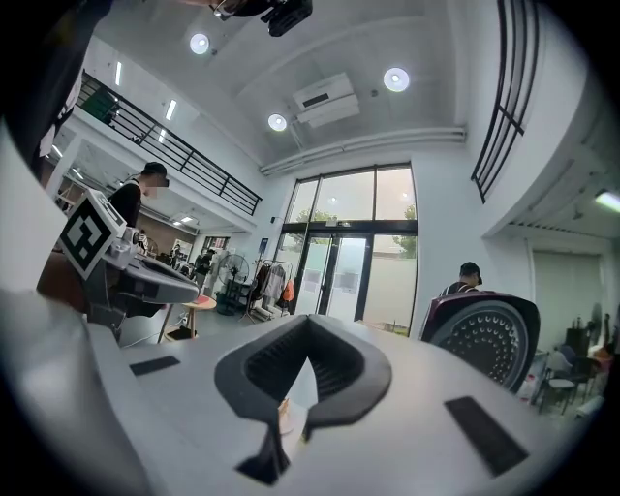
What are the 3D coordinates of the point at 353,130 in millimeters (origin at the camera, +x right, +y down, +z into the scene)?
(1237, -3368, 3544)

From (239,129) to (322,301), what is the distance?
565.7cm

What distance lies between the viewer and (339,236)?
3.391m

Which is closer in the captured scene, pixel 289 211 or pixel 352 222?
pixel 352 222

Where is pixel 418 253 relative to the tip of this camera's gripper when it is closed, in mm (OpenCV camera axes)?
(1959, 97, 2179)

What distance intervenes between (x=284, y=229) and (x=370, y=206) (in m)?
2.472

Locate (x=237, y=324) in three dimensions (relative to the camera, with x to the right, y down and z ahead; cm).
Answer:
(-152.3, 165.0, 264.4)

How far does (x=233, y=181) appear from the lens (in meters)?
4.086

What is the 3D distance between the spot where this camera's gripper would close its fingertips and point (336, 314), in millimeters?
3105

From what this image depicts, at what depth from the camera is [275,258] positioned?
13.560 feet

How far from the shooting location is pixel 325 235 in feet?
11.741

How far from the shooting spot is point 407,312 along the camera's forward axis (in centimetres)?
219.3

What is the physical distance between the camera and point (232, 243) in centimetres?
507.5

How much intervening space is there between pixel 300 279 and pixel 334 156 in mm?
3535

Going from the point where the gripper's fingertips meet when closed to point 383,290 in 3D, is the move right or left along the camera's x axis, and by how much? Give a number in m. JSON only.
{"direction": "right", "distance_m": 1.380}

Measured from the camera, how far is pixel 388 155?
3.063 m

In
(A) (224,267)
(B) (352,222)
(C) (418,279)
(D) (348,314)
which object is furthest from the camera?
(A) (224,267)

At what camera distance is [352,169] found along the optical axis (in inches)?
150.63

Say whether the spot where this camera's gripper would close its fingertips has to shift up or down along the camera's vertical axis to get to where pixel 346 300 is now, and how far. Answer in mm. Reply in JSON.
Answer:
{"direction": "down", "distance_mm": 1088}

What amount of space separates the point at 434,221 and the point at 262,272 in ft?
12.444

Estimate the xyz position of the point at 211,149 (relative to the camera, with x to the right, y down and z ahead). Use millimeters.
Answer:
(-2905, -2798, 3336)

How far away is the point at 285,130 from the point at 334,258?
14.286 ft

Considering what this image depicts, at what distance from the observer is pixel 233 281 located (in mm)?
3292

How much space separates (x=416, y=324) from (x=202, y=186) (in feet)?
17.825

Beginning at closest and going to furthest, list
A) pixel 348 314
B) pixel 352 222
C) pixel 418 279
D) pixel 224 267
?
pixel 418 279, pixel 348 314, pixel 352 222, pixel 224 267

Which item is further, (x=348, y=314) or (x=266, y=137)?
(x=266, y=137)

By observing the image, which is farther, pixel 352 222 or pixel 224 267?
pixel 224 267
